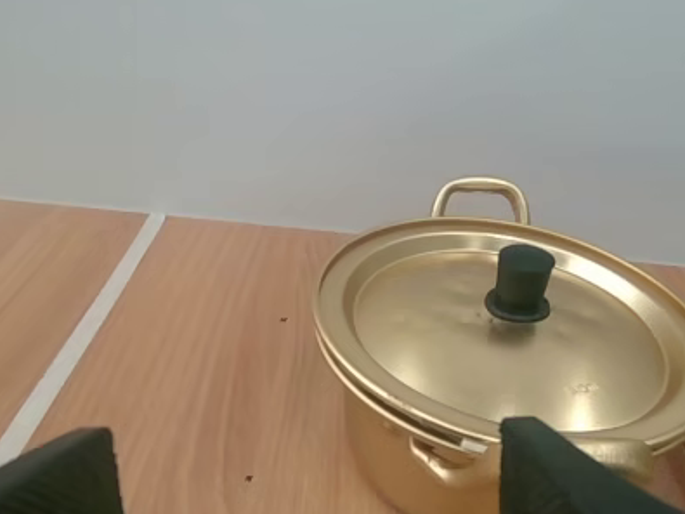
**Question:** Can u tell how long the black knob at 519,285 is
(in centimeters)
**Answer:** It's about 3.3 cm long.

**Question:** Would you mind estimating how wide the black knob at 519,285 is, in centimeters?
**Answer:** That'd be about 2.1 cm.

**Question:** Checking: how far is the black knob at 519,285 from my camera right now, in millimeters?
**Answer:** I'd say 269 mm.

